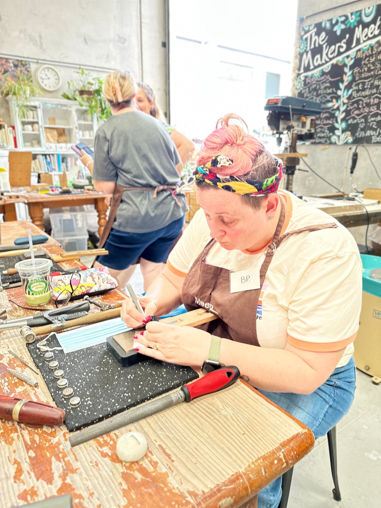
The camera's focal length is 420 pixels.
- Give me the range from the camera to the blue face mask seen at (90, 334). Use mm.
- Somewhere near 878 mm.
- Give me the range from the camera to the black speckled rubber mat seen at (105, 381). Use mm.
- Somewhere near 731 mm.
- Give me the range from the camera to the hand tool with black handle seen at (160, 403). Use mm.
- Somewhere near 679 mm.
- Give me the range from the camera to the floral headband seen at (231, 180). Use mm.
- Somewhere near 799 mm.
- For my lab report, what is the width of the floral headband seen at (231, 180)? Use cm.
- The floral headband seen at (231, 180): about 5.8 cm.
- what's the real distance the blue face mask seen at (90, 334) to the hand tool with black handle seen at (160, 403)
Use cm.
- They're about 26.5 cm apart.
